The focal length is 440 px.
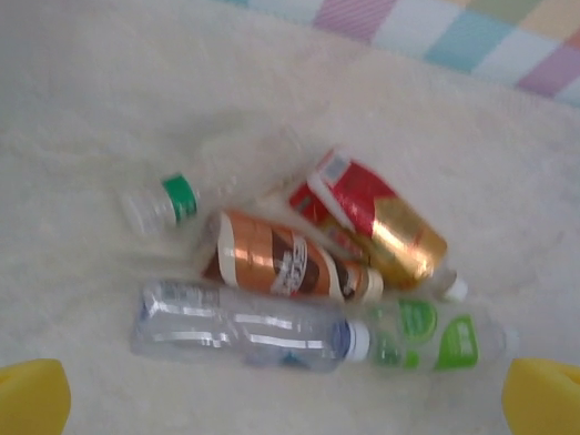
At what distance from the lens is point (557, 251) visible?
0.548 m

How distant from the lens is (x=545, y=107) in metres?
0.681

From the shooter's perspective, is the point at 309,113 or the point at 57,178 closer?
the point at 57,178

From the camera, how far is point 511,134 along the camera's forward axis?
61.6 cm

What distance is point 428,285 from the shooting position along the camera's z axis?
40.2 centimetres

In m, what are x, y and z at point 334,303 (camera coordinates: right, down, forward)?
(0.037, 0.071, 0.363)

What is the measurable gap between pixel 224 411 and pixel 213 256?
11.8 centimetres

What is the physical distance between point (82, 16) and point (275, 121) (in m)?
0.218

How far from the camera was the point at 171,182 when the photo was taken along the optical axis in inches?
13.24

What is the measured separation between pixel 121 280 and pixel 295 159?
0.574ft

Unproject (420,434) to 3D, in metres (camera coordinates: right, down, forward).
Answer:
(0.113, 0.188, 0.377)

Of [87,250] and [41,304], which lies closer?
[41,304]

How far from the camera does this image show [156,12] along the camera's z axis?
46.4 centimetres

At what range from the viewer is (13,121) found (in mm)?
355

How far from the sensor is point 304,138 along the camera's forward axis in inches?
18.41

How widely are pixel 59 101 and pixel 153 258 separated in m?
0.166

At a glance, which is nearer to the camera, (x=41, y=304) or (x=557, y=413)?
(x=557, y=413)

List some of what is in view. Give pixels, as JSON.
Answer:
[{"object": "clear bottle", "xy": [233, 327]}]
